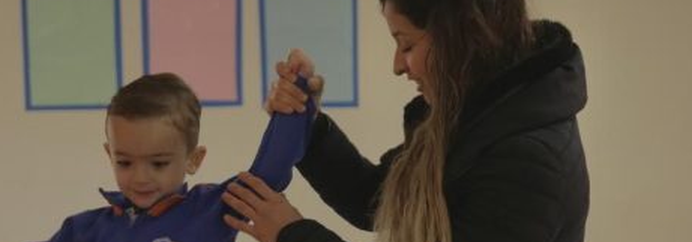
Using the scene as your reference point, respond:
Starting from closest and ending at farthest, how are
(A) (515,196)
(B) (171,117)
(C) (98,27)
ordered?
(A) (515,196)
(B) (171,117)
(C) (98,27)

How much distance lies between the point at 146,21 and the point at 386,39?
1276 millimetres

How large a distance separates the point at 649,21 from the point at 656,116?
19.6 inches

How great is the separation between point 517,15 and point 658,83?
169 inches

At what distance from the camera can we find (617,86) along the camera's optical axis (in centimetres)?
569

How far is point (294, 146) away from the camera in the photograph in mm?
1908

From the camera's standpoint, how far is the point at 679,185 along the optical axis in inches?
225

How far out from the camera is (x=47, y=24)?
561 cm

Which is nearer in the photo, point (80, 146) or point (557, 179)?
point (557, 179)

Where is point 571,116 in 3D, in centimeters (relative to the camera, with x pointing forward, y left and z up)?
(159, -33, 1)

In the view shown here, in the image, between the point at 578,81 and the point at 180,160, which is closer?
the point at 578,81

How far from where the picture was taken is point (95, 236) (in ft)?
6.43

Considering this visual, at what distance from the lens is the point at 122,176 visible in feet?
6.25

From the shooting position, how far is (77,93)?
18.5 ft

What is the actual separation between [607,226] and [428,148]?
14.2 ft

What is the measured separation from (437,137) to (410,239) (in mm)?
160

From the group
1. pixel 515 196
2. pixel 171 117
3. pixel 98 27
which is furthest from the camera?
pixel 98 27

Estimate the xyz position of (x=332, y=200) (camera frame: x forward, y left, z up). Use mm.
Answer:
(2026, 26, -152)

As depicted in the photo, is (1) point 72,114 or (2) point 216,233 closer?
(2) point 216,233

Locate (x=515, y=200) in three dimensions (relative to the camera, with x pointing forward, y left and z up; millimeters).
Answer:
(1487, -234, -111)

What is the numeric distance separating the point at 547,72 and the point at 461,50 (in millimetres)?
128

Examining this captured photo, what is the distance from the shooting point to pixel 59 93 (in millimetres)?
5636

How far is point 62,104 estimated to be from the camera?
18.5ft
